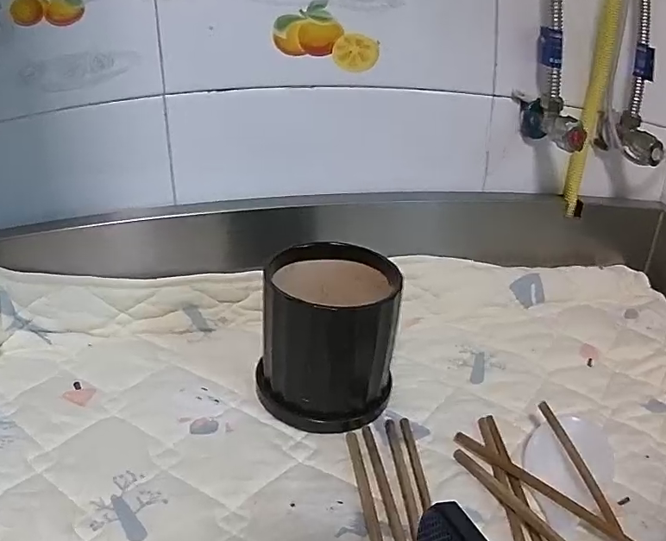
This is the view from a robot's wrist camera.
**Question:** Which is closest to the camera between point 418,22 and the quilted cloth at 110,446?
**Answer:** the quilted cloth at 110,446

**Question:** I want to know how far point 456,40 is from the quilted cloth at 110,446. [cm]
**Answer:** around 48.9 cm

**Question:** What depth would a depth sensor at the camera report for point 93,166, in cm?
**Answer:** around 45.0 cm

**Question:** Depth-wise, which is further back, point 260,467 or point 461,112?
**Answer:** point 461,112

**Question:** How far do you reckon point 418,22 is from point 93,166, in cm?
**Answer:** around 33.9 cm

**Question:** Is point 456,40 nearer the camera than point 13,59, or is it the reverse?
**Answer:** point 13,59

**Question:** Give the depth of point 42,54 relative to the camera. [cm]
**Answer:** around 38.9 cm

